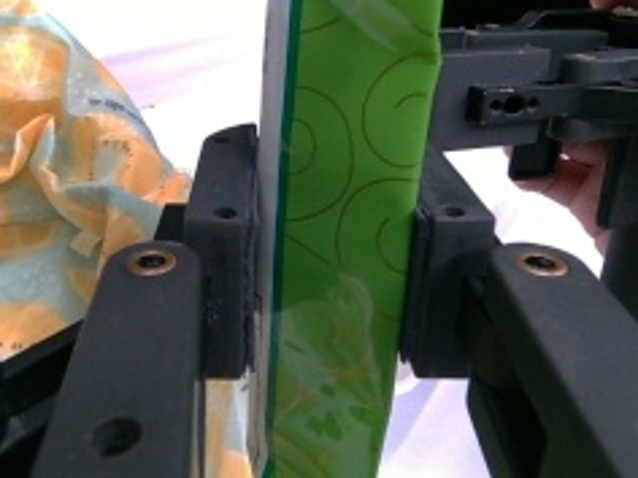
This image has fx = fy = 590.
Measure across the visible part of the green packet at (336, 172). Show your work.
Real span ~ 2.3 cm
Edge pixels: (260, 168), (417, 178)
Apparent span = sqrt((417 - 260)**2 + (178 - 168)**2) = 157 px
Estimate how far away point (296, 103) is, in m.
0.079
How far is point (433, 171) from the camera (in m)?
0.094
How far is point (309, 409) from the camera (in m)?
0.089
